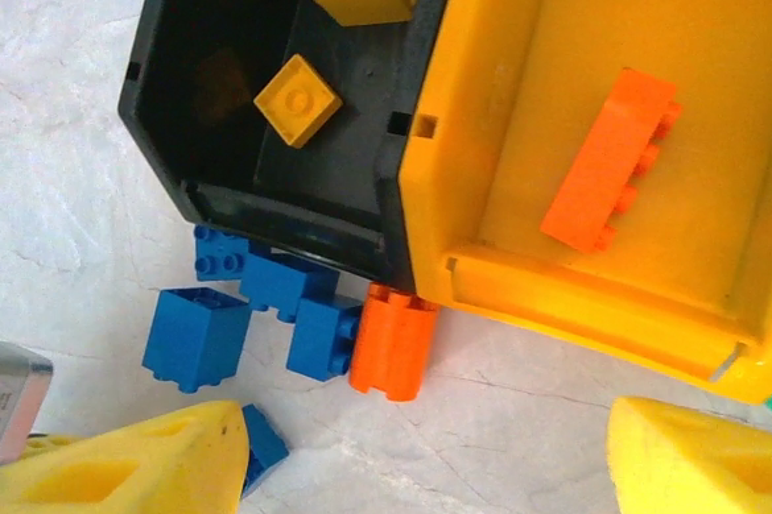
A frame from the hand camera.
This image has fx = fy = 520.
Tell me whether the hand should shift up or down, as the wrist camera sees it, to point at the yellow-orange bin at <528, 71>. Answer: The gripper should go up.
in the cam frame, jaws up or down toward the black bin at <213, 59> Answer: I'd say up.
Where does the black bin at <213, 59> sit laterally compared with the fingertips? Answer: Probably 89 millimetres left.
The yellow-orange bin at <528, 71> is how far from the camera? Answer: Its depth is about 219 millimetres.
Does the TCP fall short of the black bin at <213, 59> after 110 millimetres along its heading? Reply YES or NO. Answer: YES.
